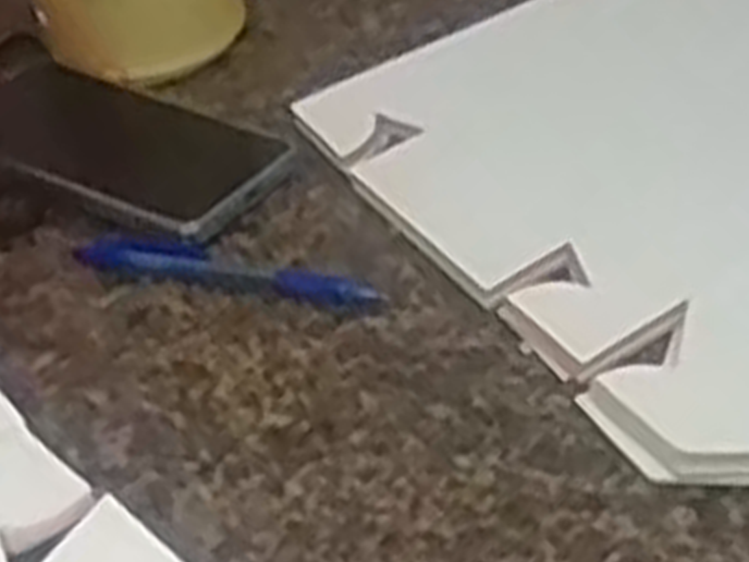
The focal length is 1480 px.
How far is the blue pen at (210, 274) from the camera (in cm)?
62.6
